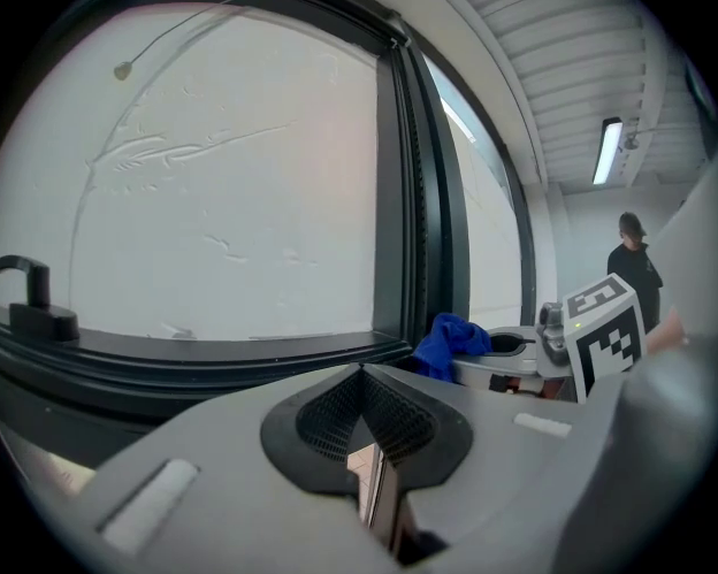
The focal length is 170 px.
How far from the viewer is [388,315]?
0.23 metres

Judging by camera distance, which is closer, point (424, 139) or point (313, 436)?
point (313, 436)

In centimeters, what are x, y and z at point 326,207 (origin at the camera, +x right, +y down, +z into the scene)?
(-4.2, -10.3, 21.1)

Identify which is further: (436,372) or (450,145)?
(450,145)

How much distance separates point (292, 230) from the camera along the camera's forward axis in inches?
7.42

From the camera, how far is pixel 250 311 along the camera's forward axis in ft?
0.54

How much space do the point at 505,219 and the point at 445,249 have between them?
3.775 feet

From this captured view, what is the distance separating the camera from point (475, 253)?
50.1 cm

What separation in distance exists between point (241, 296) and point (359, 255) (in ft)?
0.51

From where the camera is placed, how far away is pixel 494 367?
121 millimetres

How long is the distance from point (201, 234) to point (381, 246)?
8.62 inches

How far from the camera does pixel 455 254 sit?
208 mm

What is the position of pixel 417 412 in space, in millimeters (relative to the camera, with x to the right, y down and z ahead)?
(25, 54, 64)

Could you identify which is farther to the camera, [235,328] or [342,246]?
[342,246]

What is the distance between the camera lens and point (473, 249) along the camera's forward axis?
49.0 centimetres

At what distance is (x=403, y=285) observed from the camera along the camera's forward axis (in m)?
0.21

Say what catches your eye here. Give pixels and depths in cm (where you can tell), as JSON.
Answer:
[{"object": "person", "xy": [634, 263]}, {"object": "cloth", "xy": [450, 343], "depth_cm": 15.4}]

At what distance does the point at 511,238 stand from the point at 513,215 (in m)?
0.47
